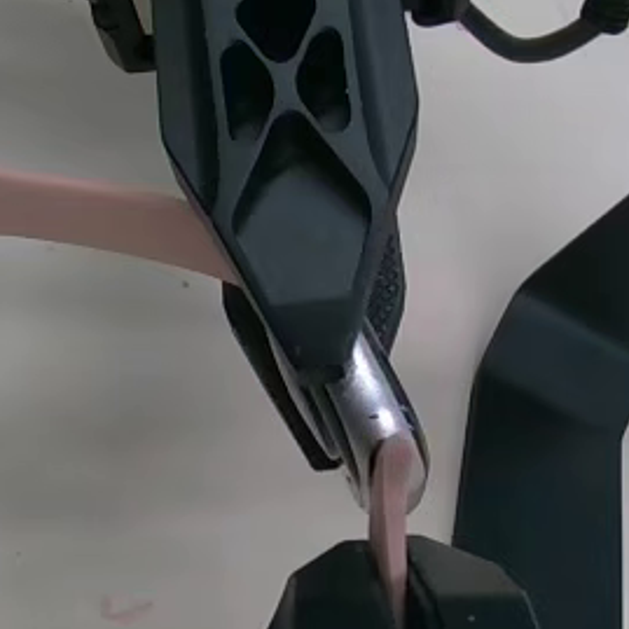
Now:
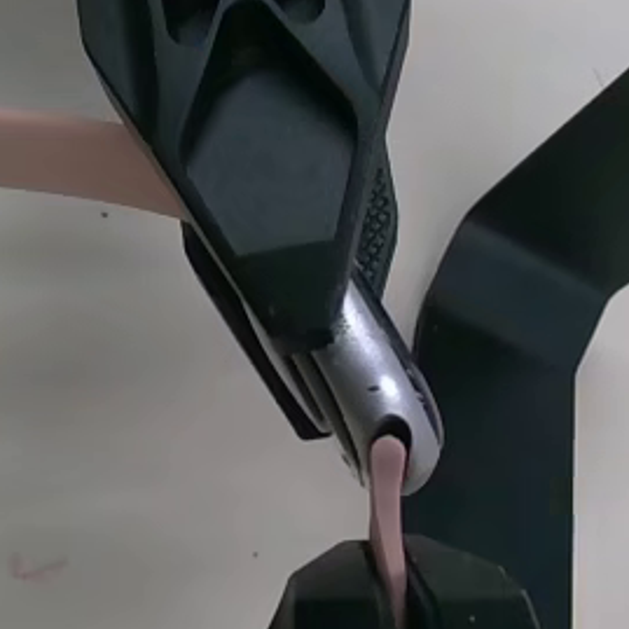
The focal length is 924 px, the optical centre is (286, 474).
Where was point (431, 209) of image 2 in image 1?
[485, 283]
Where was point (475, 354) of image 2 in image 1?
[526, 417]
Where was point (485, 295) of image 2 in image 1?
[535, 363]
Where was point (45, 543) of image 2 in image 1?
[131, 580]
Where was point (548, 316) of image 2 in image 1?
[595, 383]
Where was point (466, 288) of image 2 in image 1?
[517, 356]
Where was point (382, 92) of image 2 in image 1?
moved
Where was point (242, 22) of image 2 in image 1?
moved
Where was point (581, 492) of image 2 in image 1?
[627, 551]
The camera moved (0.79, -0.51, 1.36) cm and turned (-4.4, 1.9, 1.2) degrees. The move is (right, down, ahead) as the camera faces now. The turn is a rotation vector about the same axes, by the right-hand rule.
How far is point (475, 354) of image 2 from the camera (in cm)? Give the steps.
Match in image 1: (526, 417)
Lens distortion: small
With the camera's turn undone = (526, 417) rotated by (4.4, -1.9, -1.2) degrees = (493, 341)
Parallax in x = 493 − 475 = 18 px
Pixels from centre = 493 − 286 = 207 px
Depth = (focal length × move right − pixels from centre × move ahead) / parallax = (924 × 0.79 − 207 × 1.36) / 18 = (729.96 − 281.52) / 18 = 448.44 / 18 = 24.9 cm
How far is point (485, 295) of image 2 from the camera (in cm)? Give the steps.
Match in image 1: (535, 363)
Lens distortion: small
With the camera's turn undone = (535, 363) rotated by (4.4, -1.9, -1.2) degrees = (502, 287)
Parallax in x = 502 − 485 = 17 px
Pixels from centre = 502 − 286 = 216 px
Depth = (focal length × move right − pixels from centre × move ahead) / parallax = (924 × 0.79 − 216 × 1.36) / 17 = (729.96 − 293.76) / 17 = 436.2 / 17 = 25.7 cm
